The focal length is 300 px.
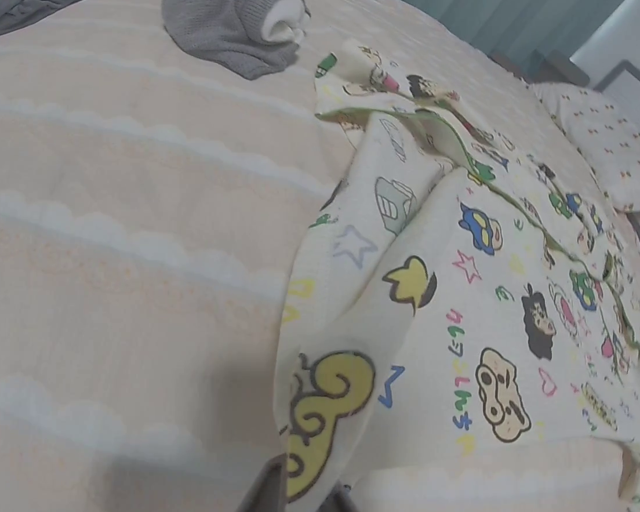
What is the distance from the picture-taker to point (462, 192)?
20.9 cm

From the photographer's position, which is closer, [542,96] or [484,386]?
[484,386]

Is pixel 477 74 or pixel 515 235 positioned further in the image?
pixel 477 74

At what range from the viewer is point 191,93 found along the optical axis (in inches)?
7.72

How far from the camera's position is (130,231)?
0.398 ft

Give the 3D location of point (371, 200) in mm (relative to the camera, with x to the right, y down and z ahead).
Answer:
(26, -28, 155)

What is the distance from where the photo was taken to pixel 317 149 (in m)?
0.207

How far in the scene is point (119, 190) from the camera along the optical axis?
131 millimetres

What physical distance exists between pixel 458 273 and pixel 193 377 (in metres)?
0.144

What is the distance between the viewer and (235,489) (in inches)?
3.15

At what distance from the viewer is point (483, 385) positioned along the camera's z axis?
126 mm

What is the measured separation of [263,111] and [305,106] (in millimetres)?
40

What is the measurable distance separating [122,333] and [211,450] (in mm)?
55

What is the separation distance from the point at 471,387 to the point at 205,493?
11.9cm

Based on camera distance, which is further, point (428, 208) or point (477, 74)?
point (477, 74)

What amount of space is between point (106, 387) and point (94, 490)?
0.037 m

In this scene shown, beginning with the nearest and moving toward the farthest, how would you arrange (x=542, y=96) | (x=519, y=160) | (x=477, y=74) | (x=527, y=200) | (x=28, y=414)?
(x=28, y=414) < (x=527, y=200) < (x=519, y=160) < (x=477, y=74) < (x=542, y=96)

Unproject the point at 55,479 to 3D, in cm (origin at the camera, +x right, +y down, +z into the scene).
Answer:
(-8.8, 7.1, 6.0)

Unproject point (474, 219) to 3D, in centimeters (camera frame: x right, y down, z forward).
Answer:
(10.7, -2.7, 20.0)

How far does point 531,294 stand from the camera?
0.192 m

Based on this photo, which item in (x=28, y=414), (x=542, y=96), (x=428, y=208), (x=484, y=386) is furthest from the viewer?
(x=542, y=96)

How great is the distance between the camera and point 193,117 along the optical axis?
18.1cm

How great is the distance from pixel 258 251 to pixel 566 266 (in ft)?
0.970
